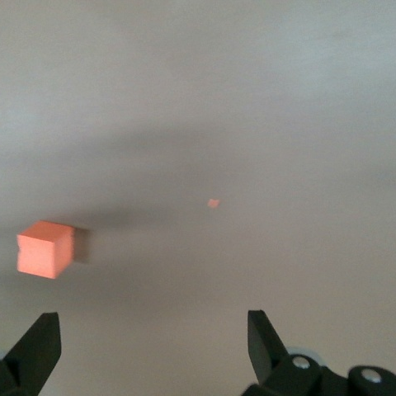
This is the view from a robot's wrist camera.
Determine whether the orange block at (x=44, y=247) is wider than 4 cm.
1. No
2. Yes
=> 2.
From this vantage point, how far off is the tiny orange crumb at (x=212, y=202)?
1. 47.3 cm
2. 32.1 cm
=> 1.
